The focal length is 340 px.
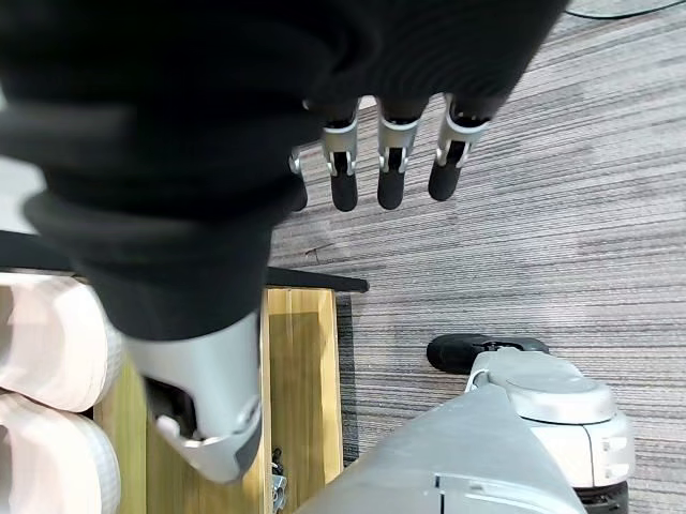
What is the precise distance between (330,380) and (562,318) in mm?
360

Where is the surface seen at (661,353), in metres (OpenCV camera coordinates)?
(0.449, 0.105, 0.448)

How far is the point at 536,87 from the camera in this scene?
532 millimetres

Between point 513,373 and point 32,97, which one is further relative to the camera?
point 513,373

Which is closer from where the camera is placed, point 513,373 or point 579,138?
point 513,373

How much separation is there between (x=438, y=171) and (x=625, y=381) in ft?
1.640

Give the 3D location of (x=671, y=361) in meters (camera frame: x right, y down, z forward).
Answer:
(0.459, 0.114, 0.443)

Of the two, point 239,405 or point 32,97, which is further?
point 239,405

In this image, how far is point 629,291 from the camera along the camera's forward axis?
468 mm

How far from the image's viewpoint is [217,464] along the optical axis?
0.081 m

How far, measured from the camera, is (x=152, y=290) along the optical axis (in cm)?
5.1

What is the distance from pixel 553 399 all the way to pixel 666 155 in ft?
1.572

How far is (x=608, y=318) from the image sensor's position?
1.558 feet

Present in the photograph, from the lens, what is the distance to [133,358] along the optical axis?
6.2 centimetres

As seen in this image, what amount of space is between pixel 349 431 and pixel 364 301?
9.50 inches

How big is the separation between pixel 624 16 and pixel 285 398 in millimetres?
792

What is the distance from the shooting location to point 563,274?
1.639ft

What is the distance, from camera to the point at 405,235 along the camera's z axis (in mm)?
600

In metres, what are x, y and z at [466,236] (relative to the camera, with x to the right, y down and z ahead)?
(0.229, -0.066, 0.557)

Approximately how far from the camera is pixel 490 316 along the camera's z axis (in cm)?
53.5

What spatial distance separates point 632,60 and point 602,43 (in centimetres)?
5.1

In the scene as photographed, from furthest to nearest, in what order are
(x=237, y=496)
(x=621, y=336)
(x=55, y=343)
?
(x=621, y=336) > (x=237, y=496) > (x=55, y=343)

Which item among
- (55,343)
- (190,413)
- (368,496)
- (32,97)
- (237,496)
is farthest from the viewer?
(237,496)
